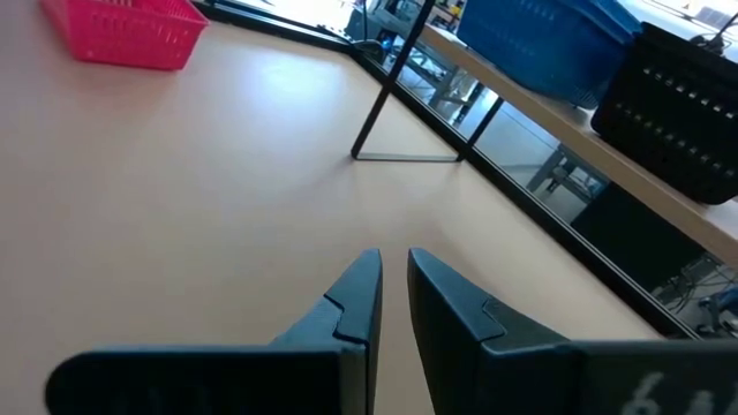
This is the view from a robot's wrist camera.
(1) Depth to the surface at x=332, y=72, please.
1) 120.3 cm 2) 62.2 cm
Solution: 2)
(2) Less than 3.2 cm between the lens and the surface at x=361, y=334?
1) No 2) Yes
Solution: 1)
(3) For my depth test, please say which of the surface at x=596, y=145 and the surface at x=336, y=321 is the farther object.
1) the surface at x=336, y=321 2) the surface at x=596, y=145
Solution: 2)
(4) The surface at x=113, y=179 and the surface at x=656, y=272: which of them is farther from the lens?
1) the surface at x=656, y=272 2) the surface at x=113, y=179
Solution: 1)
(5) What's the spatial distance between the surface at x=336, y=321 and the surface at x=332, y=72?
1) 91.6 cm 2) 137.3 cm 3) 61.1 cm 4) 40.7 cm
Solution: 3)
